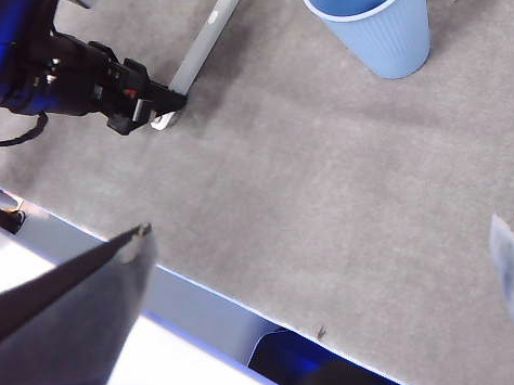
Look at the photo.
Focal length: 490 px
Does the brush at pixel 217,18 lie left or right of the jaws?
left
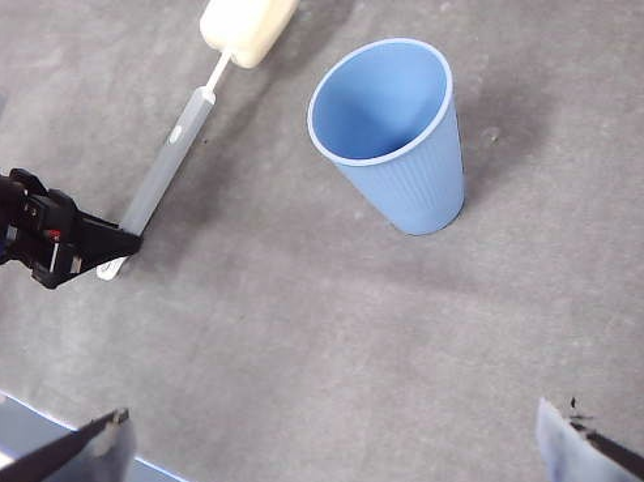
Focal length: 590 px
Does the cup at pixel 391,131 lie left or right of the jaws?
right
